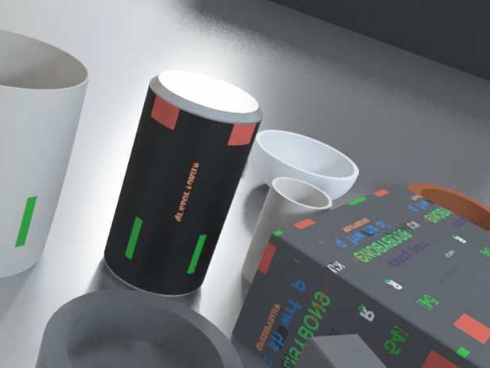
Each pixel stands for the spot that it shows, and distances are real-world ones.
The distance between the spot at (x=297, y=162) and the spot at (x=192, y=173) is 288 mm.
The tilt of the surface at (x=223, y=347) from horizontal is 0 degrees.
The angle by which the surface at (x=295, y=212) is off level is 90 degrees.
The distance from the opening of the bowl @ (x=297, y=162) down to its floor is 37 mm.
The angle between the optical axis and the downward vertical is 68 degrees.
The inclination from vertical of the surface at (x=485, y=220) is 0 degrees.
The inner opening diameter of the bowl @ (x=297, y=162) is 88 mm.
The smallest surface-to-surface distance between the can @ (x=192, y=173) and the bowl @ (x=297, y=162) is 136 mm.
